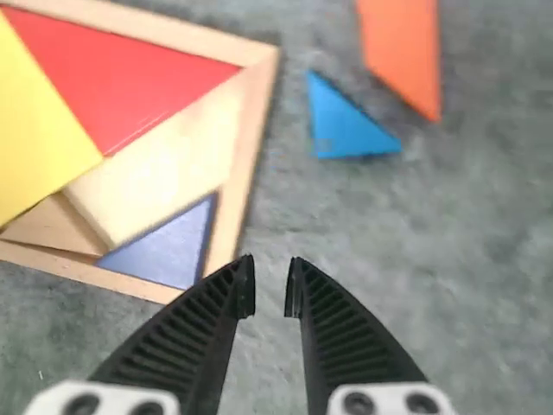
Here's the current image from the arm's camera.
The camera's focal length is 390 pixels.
sensor-to-small blue triangle at [346, 125] distance:
15.3 cm
camera depth of the point at [277, 162]:
16.8 cm
the small blue triangle at [346, 125] ↔ the point at [301, 13] distance:
4.7 cm
the point at [486, 128] z-depth:
15.9 cm
which farther the point at [118, 284] vs the point at [301, 13]:
the point at [118, 284]
spatial distance the point at [486, 128] to the point at [118, 284]:
17.3 cm
